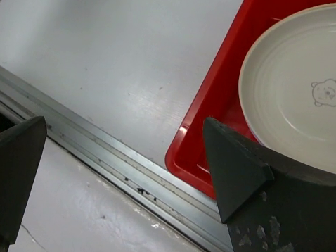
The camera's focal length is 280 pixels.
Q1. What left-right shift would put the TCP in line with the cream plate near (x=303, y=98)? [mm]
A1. Right: 203 millimeters

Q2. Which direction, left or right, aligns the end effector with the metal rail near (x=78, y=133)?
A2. Left

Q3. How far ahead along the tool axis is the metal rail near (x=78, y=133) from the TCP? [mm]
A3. 176 millimeters

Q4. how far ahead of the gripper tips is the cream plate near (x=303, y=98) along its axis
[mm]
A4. 116 millimeters

